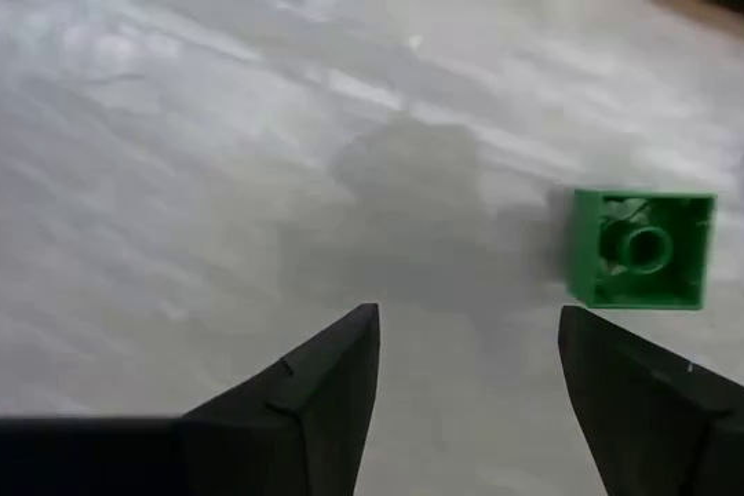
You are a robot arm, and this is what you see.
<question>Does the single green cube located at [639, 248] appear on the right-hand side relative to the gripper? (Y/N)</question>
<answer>Y.</answer>
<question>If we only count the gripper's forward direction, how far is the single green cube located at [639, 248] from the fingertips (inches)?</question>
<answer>Roughly 0.9 in ahead of the tips.</answer>
